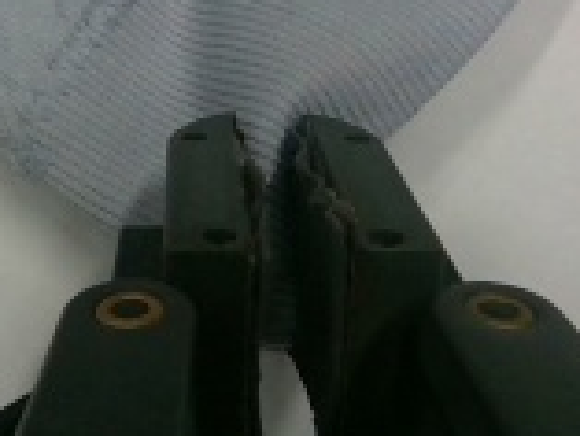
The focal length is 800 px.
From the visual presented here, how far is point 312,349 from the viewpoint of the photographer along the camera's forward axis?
0.089 m

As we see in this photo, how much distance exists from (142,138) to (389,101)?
0.108 feet

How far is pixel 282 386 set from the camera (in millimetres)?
109

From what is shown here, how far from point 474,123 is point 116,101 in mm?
57

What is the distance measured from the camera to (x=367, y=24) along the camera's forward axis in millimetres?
104

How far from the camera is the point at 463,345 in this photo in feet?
0.230

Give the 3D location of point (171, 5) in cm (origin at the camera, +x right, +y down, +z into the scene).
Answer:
(-1.5, -2.8, 10.2)

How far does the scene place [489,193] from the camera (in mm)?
125

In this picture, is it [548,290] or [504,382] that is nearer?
[504,382]

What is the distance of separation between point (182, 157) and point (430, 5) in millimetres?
41

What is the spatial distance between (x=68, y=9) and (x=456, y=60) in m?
0.053

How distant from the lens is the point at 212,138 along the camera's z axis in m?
0.096

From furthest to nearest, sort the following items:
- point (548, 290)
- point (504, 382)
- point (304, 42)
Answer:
1. point (548, 290)
2. point (304, 42)
3. point (504, 382)

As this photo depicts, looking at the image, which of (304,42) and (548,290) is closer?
(304,42)

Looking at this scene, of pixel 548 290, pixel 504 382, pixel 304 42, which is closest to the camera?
pixel 504 382

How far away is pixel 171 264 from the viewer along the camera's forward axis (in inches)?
3.00

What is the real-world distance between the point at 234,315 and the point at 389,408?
1.8 centimetres

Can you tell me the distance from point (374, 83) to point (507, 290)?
37 mm

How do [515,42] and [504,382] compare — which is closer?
[504,382]

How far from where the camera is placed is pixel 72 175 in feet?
0.340

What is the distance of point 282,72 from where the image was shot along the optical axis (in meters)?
0.102

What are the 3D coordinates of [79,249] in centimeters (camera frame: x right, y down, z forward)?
(-3.4, 0.5, 12.5)

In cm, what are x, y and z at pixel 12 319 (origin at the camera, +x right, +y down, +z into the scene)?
(-4.4, 1.6, 12.3)
